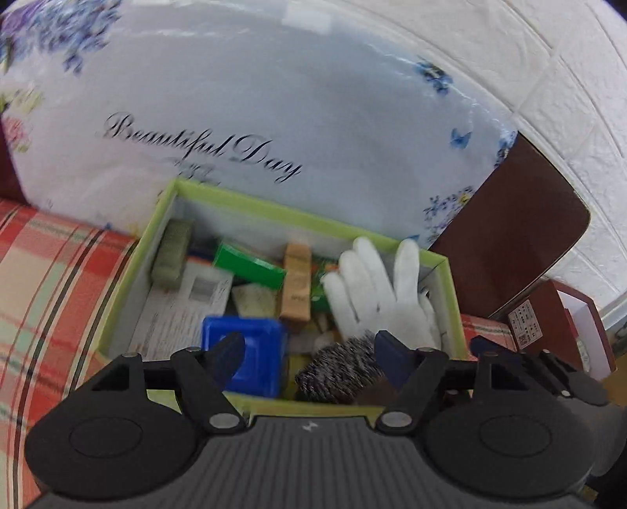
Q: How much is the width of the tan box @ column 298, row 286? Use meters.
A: About 0.024 m.
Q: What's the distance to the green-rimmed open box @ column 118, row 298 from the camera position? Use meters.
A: It's roughly 0.152 m from the lens.
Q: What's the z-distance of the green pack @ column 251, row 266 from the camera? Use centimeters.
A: Its depth is about 23.3 cm.
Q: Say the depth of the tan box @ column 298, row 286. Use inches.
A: I'd say 9.7 in.
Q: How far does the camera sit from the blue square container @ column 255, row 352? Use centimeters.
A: The depth is 17.6 cm.
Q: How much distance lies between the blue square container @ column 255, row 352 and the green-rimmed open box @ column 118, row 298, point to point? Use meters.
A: Best guess: 0.095 m.
